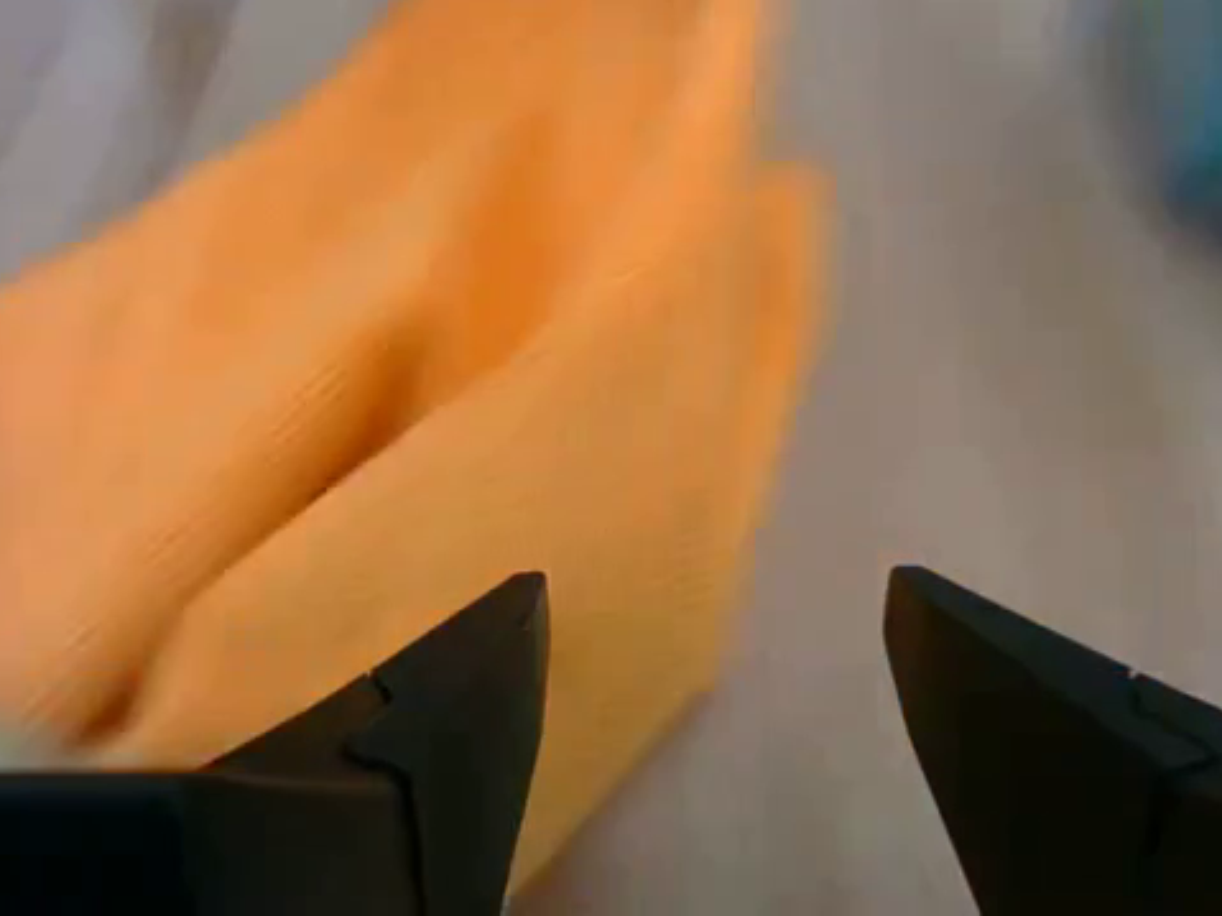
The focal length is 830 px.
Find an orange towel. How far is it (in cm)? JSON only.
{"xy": [294, 445], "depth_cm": 16.1}
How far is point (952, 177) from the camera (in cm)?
22.0
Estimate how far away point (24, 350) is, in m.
0.17
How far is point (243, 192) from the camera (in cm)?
19.8
